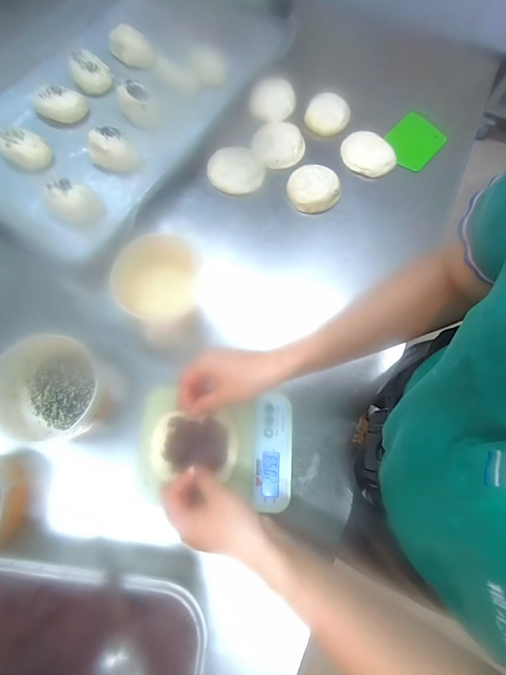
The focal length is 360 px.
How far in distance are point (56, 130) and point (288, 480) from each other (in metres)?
0.702

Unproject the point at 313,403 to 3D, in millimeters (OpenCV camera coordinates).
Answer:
(86, 93, 509)

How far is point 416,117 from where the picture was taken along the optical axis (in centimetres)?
67.2

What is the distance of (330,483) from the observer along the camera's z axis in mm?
466

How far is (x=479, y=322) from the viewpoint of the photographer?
0.202 meters

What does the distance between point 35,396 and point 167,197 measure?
377 mm

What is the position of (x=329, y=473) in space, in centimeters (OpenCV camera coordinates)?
(10.0, 17.7, 47.1)

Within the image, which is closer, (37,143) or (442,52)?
(37,143)

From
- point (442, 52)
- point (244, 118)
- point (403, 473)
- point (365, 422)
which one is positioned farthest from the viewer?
point (442, 52)

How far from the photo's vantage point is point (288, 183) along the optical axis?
0.618 m

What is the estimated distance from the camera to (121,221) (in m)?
0.543

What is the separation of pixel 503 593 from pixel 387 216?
0.566m

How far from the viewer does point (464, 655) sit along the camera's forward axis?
0.919ft

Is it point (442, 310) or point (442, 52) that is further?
point (442, 52)

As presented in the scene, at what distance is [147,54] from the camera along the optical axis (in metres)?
0.700

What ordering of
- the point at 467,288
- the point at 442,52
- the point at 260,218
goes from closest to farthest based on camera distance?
the point at 467,288 → the point at 260,218 → the point at 442,52

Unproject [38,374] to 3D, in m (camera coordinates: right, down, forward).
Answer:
(-0.291, 0.050, 0.490)

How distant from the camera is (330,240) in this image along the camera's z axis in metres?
0.595

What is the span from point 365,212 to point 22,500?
64.5 cm

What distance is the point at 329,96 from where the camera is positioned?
67.4cm

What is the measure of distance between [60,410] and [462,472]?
0.459m

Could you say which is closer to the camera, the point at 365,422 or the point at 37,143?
the point at 365,422

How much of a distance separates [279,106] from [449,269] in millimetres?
515
